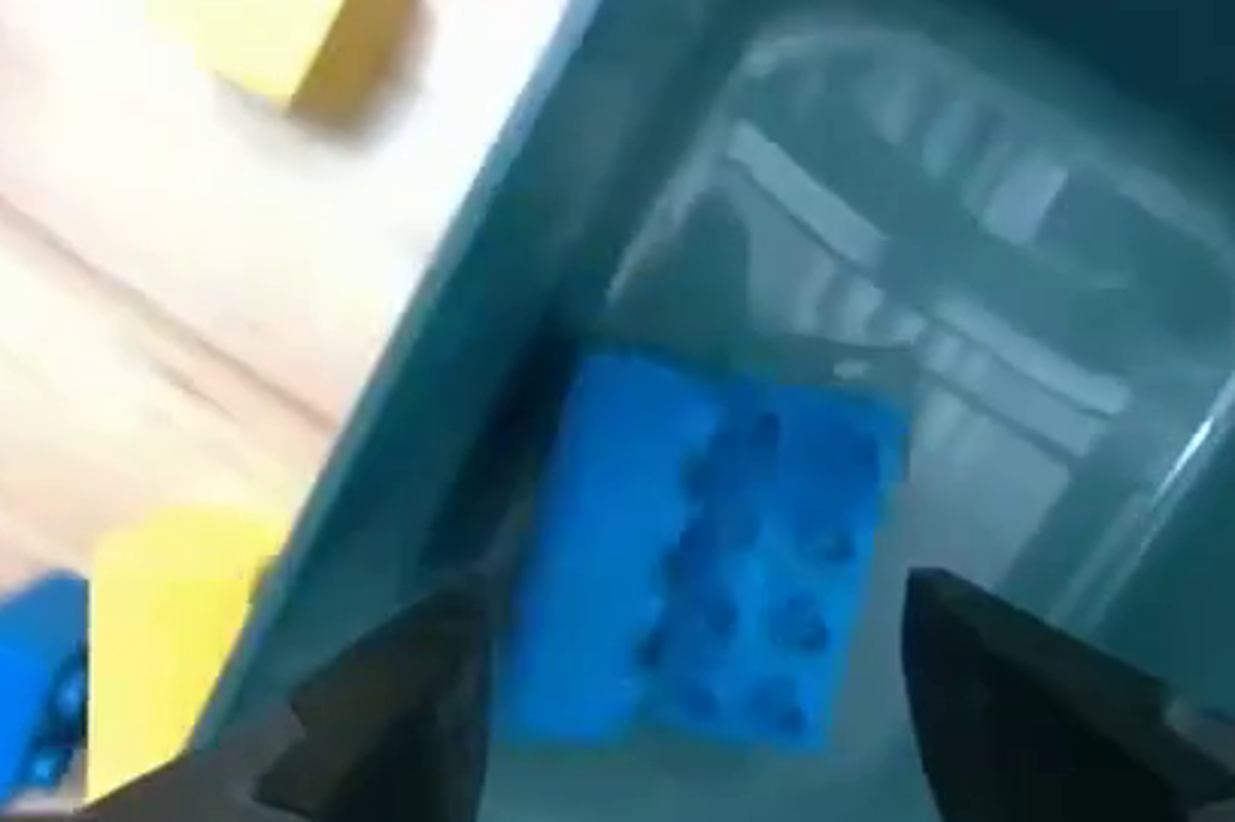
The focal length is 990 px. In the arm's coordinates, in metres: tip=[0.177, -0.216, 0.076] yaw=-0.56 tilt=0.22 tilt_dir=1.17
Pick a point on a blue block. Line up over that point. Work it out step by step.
Blue block: pixel (720, 550)
Where the gripper would land: (672, 522)
Error right in the picture ≈ 0.009 m
Error up in the picture ≈ -0.006 m
Picture right, in the arm's axes = (cos(yaw), sin(yaw)) = (cos(-0.56), sin(-0.56)) = (0.847, -0.531)
Picture up, in the arm's axes = (-sin(yaw), cos(yaw)) = (0.531, 0.847)
Move = error right × picture right + error up × picture up = 0.009 × (0.847, -0.531) + (-0.006) × (0.531, 0.847) = (0.004, -0.010) m
New position = tip + move = (0.177, -0.216) + (0.004, -0.010) = (0.181, -0.226) m
Distance to move = √(0.004² + (-0.010)²) = 0.011 m
Lined up already (within 0.02 m)? 0.011 < 0.02, so yes
